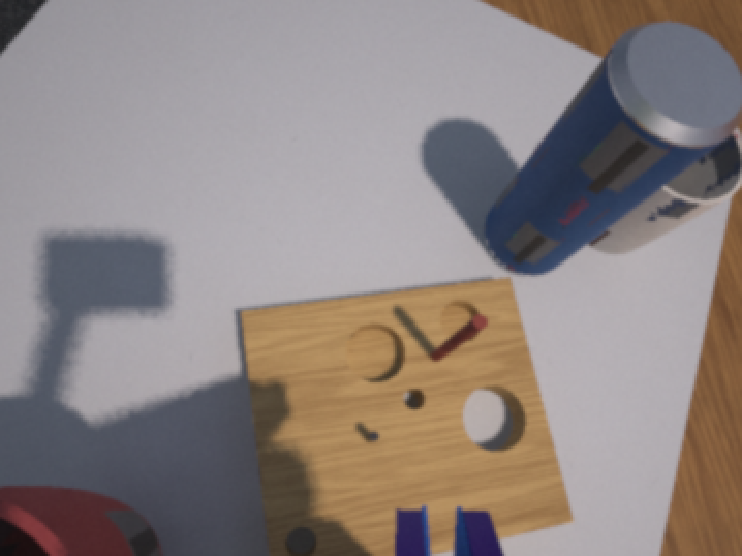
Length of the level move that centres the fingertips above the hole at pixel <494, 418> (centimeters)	7.6
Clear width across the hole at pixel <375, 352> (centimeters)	3.1
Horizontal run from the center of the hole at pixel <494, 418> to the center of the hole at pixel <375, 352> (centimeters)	6.9
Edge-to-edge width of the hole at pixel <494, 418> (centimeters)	3.3
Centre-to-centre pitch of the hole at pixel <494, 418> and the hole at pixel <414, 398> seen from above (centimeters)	4.2
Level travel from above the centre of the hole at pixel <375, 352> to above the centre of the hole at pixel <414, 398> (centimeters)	3.0
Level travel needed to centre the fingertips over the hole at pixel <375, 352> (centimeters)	6.8
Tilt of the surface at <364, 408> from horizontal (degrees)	0
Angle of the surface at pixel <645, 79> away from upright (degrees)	89
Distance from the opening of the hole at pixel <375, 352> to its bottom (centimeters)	1.1
